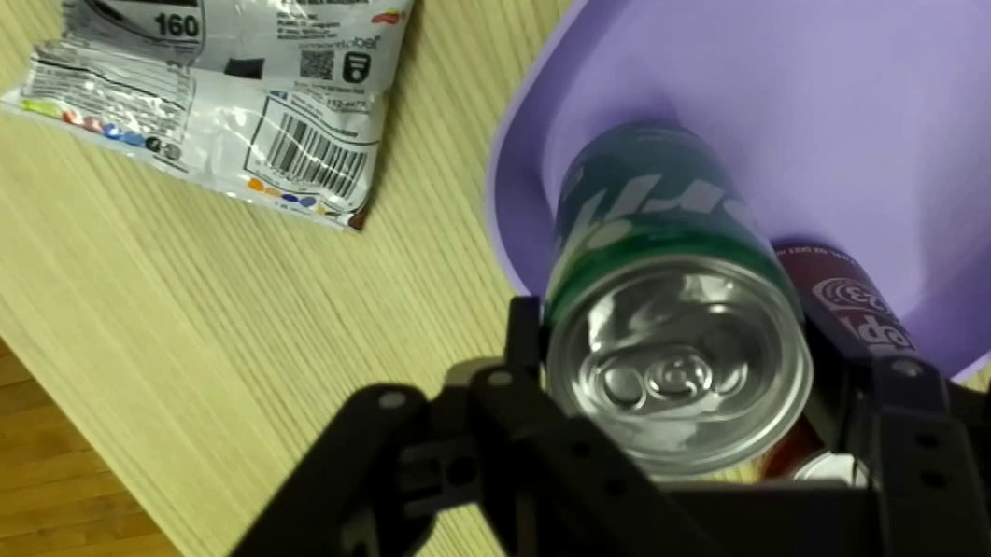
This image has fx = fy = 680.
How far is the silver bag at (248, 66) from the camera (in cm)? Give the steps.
Real size ≈ 11.2 cm
Edges: (37, 46), (393, 80)
Size in pixels = sqrt((393 - 37)^2 + (80 - 46)^2) = 358 px
Depth = focal length * real size / size in pixels = 680 * 11.2 / 358 = 21.3 cm
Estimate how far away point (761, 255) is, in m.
0.14
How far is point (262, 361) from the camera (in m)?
0.31
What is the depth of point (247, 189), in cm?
25.5
